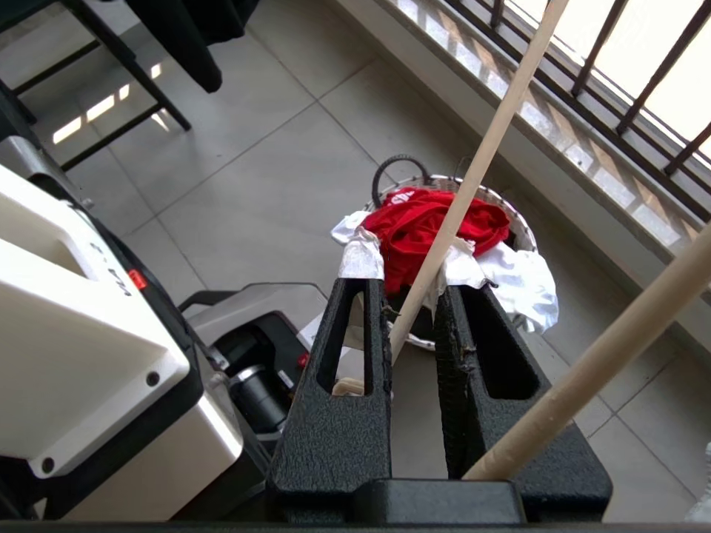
**What depth does the camera see pixel (84, 251) at? (in inches) Use a full sentence.**
The estimated depth of pixel (84, 251) from the camera is 14.7 inches.

**Give an estimate of the distance between pixel (675, 448) and pixel (608, 181). (in inches) Tell me briefly.**
The estimated distance from pixel (608, 181) to pixel (675, 448) is 25.2 inches.

**What is the direct line distance between pixel (78, 97) and pixel (253, 97)? (in inches) Tell me briefly.**
Going straight from pixel (78, 97) to pixel (253, 97) covers 24.2 inches.

**Can you tell if pixel (675, 448) is more than 80 inches away from the camera?**
no

**How far away from the viewer does pixel (679, 403) sit? (in inches) Tell me briefly.**
The camera's distance to pixel (679, 403) comes out to 44.0 inches.

**how far away is pixel (253, 97) from the camera in this shot
(in inches) Tell me briefly.**
The camera's distance to pixel (253, 97) comes out to 61.4 inches.

**Can you estimate how far pixel (84, 251) is from pixel (679, 403)? (in inches) Tell me briefly.**
Between pixel (679, 403) and pixel (84, 251), the distance is 50.1 inches.

**From the viewpoint of this shot, is pixel (608, 181) under 20 inches away?**
no

